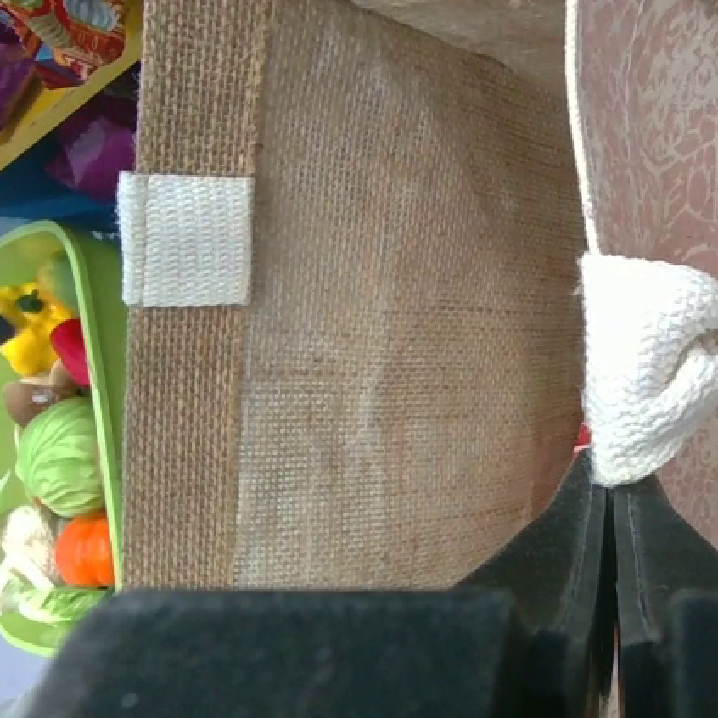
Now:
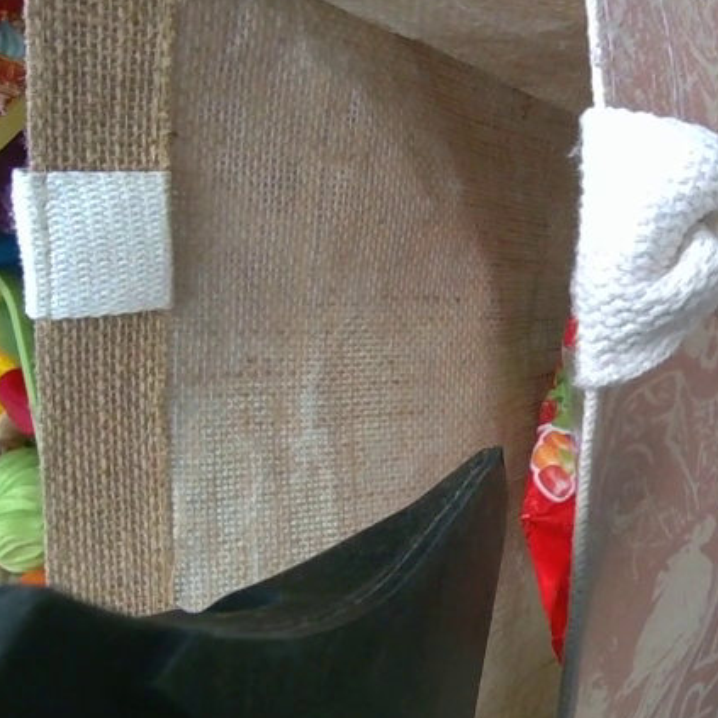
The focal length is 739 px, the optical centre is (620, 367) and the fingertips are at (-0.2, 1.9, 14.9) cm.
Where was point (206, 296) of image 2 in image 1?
[280, 296]
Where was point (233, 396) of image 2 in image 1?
[298, 392]
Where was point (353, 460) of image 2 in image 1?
[401, 458]
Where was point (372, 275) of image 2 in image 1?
[433, 286]
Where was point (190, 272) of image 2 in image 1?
[267, 272]
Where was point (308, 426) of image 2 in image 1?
[363, 425]
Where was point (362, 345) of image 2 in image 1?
[419, 351]
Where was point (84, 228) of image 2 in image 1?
[176, 225]
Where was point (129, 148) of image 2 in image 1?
[221, 156]
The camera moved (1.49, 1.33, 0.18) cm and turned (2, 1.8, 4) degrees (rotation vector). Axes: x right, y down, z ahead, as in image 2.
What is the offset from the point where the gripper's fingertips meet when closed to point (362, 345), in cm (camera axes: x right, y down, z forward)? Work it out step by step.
Same point in image 1: (419, 351)
Lens distortion: small
Without the rotation = (419, 351) rotated by (-2, -1.8, -4) degrees = (394, 392)
Shift in y = 392 - 345 = 47 px
Pixels from centre = 392 - 367 = 25 px
Depth = (focal length * move down - pixels from centre * move ahead) / shift = (739 * 1.33 - 25 * 0.18) / 47 = (982.87 - 4.5) / 47 = 978.37 / 47 = 20.8 cm
Right of the camera = (x - centre x) * depth / focal length = (362 - 620) * 20.8 / 739 = -7.3 cm
Down from the camera = (y - centre y) * depth / focal length = (345 - 367) * 20.8 / 739 = -0.6 cm
Offset = (right, down, depth) - fingertips = (-7.3, -0.6, 20.8) - (-0.2, 1.9, 14.9) = (-7.1, -2.5, 5.9) cm
Between the fingers? no
